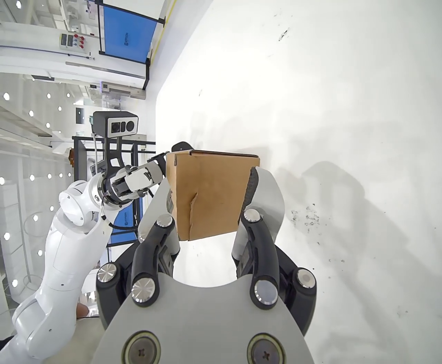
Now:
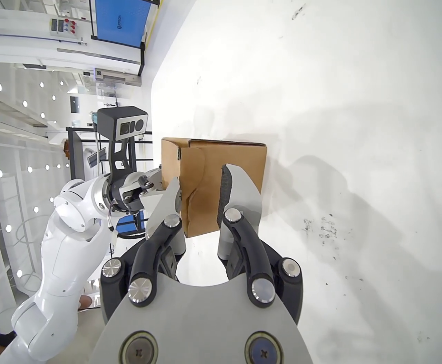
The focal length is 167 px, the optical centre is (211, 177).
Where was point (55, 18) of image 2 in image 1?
[64, 33]
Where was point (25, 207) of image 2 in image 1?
[25, 215]
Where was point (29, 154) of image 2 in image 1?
[32, 163]
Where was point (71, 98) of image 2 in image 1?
[76, 109]
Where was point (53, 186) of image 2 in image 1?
[54, 195]
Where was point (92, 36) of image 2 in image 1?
[100, 51]
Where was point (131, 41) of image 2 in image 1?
[136, 57]
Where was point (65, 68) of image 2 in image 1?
[72, 80]
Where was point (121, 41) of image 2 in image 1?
[127, 57]
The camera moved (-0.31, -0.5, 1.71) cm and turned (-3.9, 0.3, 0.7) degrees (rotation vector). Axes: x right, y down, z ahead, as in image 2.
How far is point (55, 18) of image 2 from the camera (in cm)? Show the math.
Match in image 1: (64, 33)
Lens distortion: too large to triangulate
Estimated depth ≈ 239.7 cm
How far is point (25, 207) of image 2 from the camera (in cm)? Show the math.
Match in image 1: (25, 215)
Lens distortion: too large to triangulate
Estimated depth ≈ 387.1 cm
